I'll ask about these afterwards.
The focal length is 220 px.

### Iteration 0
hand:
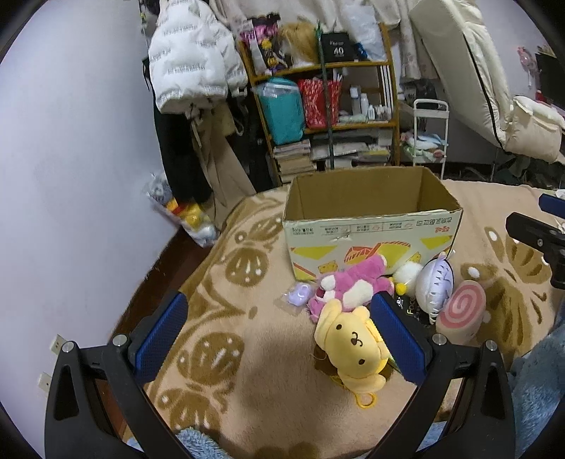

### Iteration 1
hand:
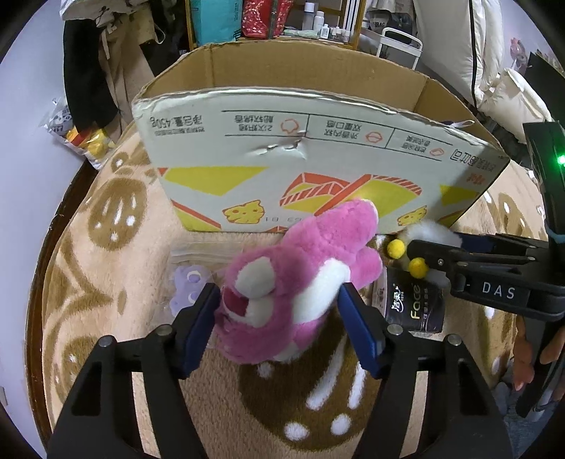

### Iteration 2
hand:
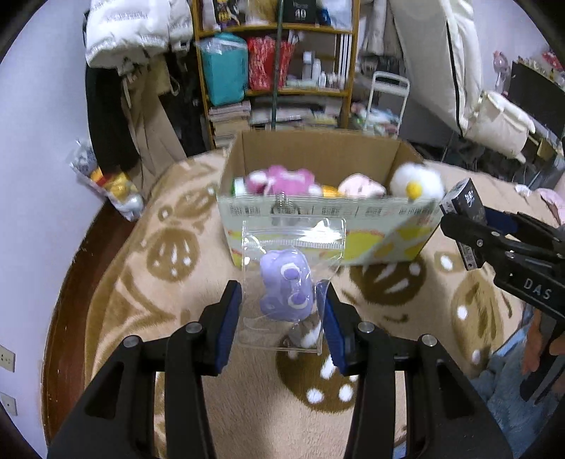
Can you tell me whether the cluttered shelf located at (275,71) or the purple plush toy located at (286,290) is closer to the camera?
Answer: the purple plush toy
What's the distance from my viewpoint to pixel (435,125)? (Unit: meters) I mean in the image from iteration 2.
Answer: roughly 1.161 m
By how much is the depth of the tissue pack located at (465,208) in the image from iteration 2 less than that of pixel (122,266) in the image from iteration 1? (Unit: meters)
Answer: 0.044 m
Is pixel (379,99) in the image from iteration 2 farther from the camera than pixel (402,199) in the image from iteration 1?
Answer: yes
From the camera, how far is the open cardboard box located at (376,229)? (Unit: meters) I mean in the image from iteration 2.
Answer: roughly 0.207 m
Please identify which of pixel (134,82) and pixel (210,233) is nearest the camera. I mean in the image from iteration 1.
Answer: pixel (210,233)
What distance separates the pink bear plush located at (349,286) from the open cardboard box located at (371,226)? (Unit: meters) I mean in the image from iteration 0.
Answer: roughly 0.079 m
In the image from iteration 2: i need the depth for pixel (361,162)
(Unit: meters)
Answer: roughly 0.304 m
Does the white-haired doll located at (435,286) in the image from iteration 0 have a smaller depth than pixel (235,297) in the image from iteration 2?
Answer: no
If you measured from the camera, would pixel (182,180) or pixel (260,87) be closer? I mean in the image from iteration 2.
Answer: pixel (182,180)
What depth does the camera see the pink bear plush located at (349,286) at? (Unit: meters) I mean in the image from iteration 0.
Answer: roughly 0.258 m
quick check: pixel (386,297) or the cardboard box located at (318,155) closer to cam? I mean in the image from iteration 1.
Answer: the cardboard box located at (318,155)
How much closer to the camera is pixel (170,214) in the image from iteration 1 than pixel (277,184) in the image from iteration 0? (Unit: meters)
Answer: 1.036 m
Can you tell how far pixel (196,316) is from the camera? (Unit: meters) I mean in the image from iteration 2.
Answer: roughly 0.229 m
